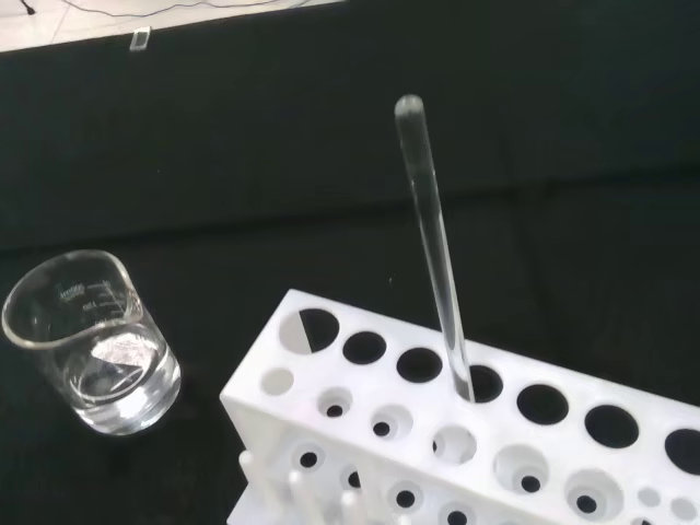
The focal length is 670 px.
Question: Along the optical axis, what's the offset from the rod at 433,241 to the rack at 361,438 in mm? Leave out the unit.
Answer: 68

Question: How far into the scene is the spot at 44,113, counting from the camera in mm? Leave out the unit.
Answer: 668

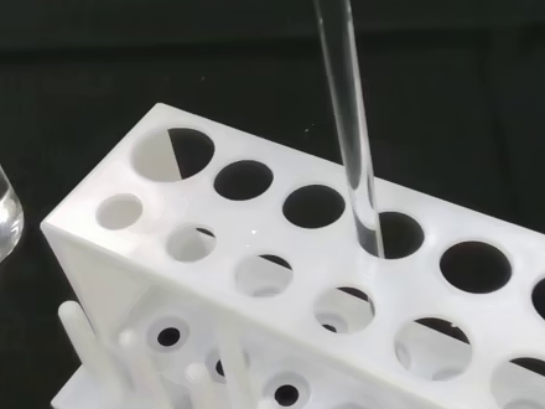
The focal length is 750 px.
Question: Along the optical axis, what's the offset from the spot at 133,186 to the spot at 263,24 in mm? Leave out the unit.
Answer: 203

Question: How far into the scene is the spot at 57,248, counting from the camera in mm? Leave out the unit.
Answer: 272

